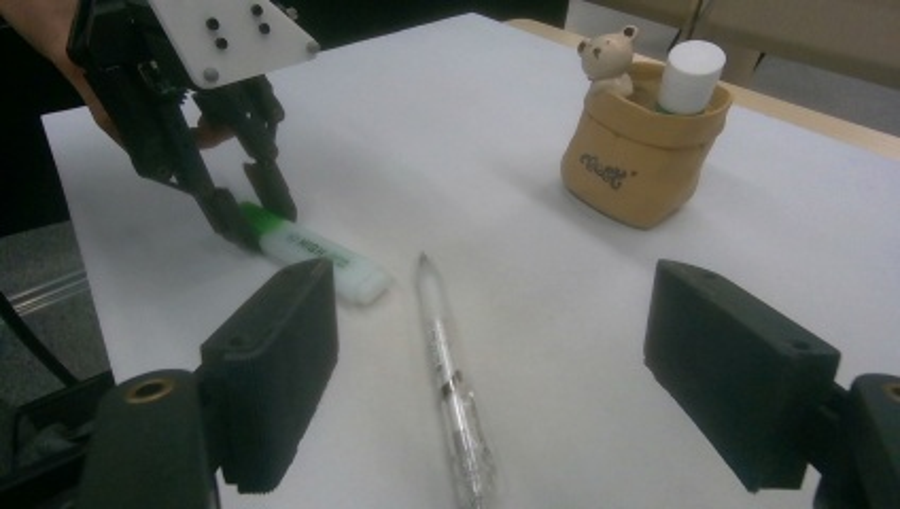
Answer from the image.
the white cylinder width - 1.0 in
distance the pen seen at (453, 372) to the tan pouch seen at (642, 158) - 6.3 in
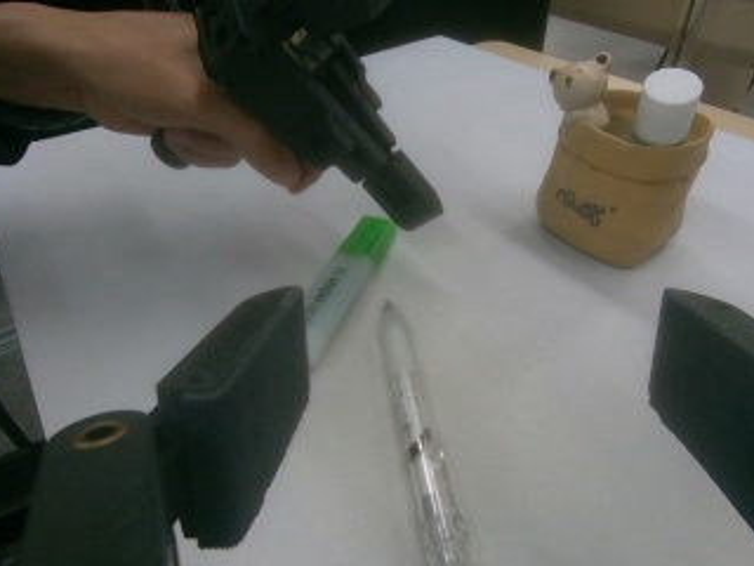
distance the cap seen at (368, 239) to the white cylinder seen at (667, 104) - 6.7 in
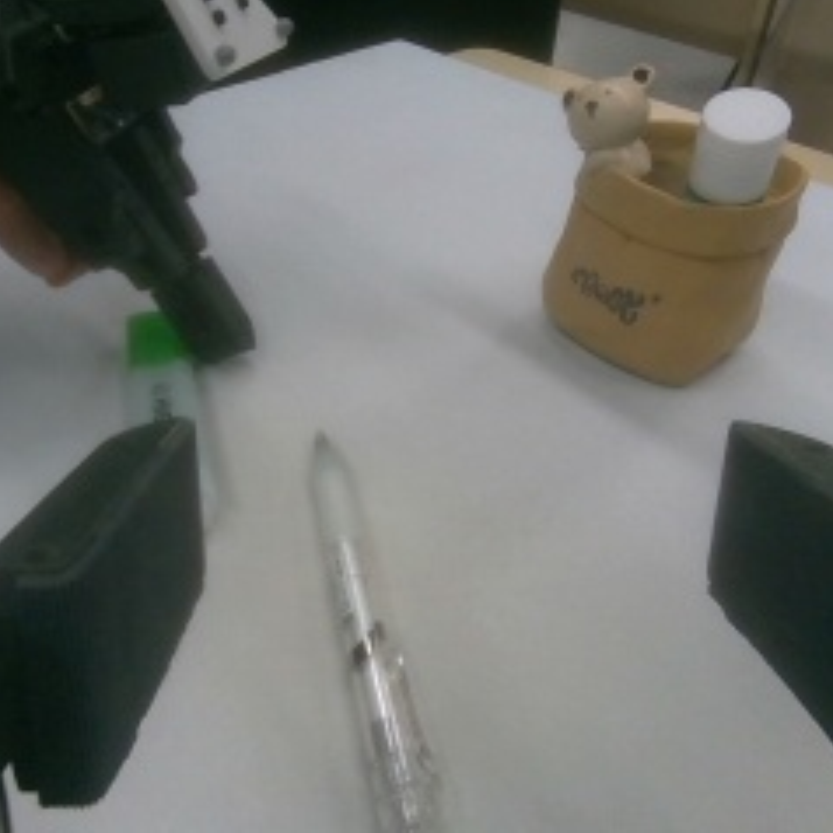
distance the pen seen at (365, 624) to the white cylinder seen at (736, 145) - 7.1 in
